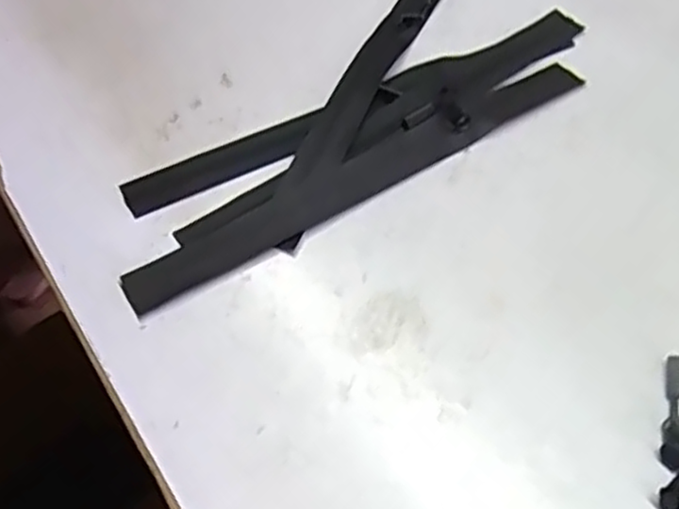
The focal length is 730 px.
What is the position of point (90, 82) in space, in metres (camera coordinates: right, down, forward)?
(-0.180, -0.124, 0.528)

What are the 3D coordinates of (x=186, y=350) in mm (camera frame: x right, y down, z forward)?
(-86, 54, 412)

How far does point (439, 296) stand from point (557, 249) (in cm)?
8.5

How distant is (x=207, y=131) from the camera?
1.652ft

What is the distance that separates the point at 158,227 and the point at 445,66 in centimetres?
23.7

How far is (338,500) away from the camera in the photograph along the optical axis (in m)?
0.370

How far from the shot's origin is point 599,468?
37.5 cm

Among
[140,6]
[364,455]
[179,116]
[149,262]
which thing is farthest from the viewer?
[140,6]

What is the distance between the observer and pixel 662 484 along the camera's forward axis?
1.215 ft

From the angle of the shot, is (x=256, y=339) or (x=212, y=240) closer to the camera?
(x=256, y=339)

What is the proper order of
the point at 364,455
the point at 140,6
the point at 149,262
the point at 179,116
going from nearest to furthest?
the point at 364,455 → the point at 149,262 → the point at 179,116 → the point at 140,6

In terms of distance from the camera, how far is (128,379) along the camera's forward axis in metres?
0.401

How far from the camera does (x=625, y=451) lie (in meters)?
0.380

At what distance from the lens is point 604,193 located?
48.0cm

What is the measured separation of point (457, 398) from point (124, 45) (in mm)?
357

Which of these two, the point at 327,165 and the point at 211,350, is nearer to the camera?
the point at 211,350

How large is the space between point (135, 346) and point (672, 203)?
0.352m

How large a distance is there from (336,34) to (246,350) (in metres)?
0.267

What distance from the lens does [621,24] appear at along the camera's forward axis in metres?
0.572

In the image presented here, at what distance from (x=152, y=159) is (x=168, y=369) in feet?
0.504

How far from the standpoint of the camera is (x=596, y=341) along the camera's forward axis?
41.5cm

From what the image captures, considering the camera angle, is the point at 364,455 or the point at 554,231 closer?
the point at 364,455

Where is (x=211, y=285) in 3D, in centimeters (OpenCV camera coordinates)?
(-7.6, 1.8, 43.5)
